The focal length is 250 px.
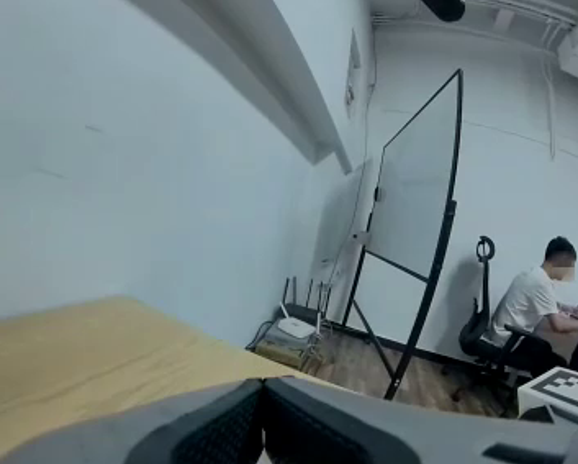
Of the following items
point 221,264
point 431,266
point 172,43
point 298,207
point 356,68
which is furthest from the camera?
point 356,68

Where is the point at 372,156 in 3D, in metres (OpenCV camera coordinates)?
(0.761, -0.687, 2.210)

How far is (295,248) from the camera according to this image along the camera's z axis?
65.15 inches

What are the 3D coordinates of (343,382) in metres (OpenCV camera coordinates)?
(0.387, 0.996, 1.477)

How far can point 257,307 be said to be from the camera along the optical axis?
1245 mm

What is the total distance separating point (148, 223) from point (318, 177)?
4.168 feet

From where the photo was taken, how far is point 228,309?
37.52 inches

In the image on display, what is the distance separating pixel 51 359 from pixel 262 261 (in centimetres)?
99.3

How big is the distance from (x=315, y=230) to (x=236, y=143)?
3.113 ft

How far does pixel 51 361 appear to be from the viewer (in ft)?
0.663

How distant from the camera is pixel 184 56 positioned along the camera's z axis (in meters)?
0.500

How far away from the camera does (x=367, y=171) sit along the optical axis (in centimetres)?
221.9

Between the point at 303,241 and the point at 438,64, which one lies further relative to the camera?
the point at 438,64

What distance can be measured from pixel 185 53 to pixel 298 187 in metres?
1.010

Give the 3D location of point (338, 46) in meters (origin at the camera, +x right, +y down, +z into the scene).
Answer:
(0.266, -0.932, 1.117)

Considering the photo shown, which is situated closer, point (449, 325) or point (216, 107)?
point (216, 107)

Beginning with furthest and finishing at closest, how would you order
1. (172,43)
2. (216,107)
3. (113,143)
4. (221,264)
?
(221,264) > (216,107) > (172,43) > (113,143)

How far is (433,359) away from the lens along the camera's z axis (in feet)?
6.613

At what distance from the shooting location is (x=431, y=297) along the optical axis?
91.1cm

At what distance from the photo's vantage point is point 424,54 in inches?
80.26

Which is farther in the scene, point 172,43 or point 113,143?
point 172,43

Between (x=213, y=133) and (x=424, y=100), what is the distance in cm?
223.3

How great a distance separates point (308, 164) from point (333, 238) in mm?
889
